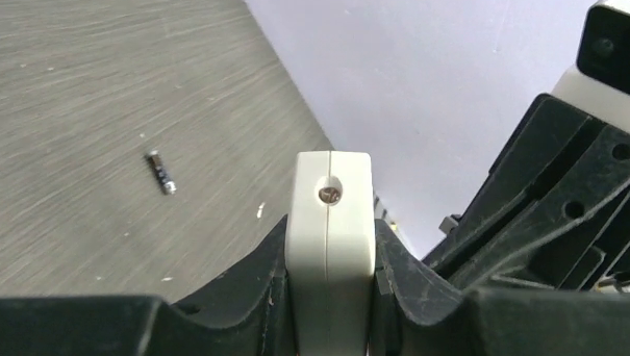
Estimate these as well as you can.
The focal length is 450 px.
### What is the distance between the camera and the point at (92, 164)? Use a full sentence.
The camera is separated from the point at (92, 164) by 37.4 cm.

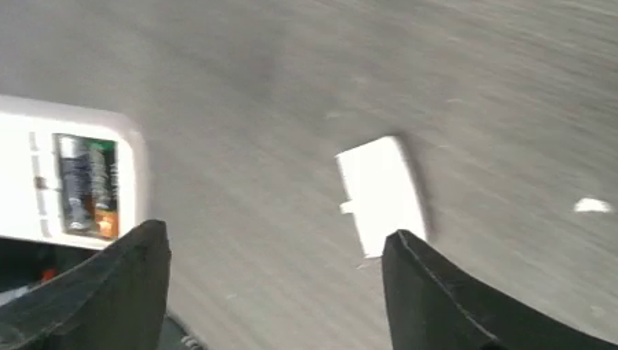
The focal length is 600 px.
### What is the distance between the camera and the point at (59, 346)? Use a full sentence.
The camera is separated from the point at (59, 346) by 7.5 cm.

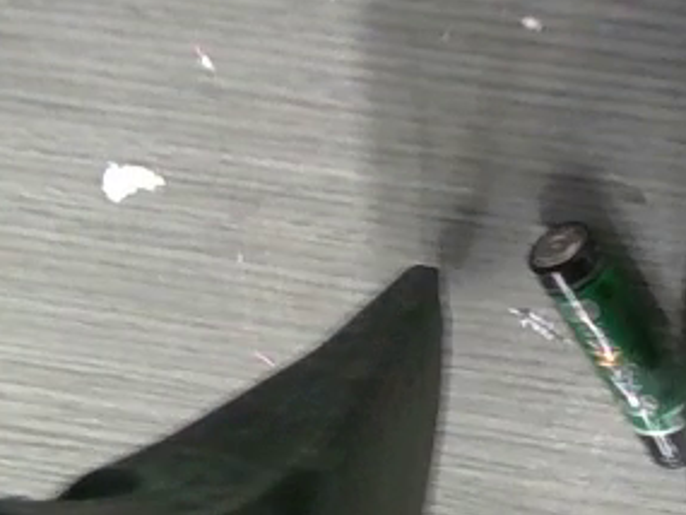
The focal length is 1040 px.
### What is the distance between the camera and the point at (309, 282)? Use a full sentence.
The camera is separated from the point at (309, 282) by 16.6 cm.

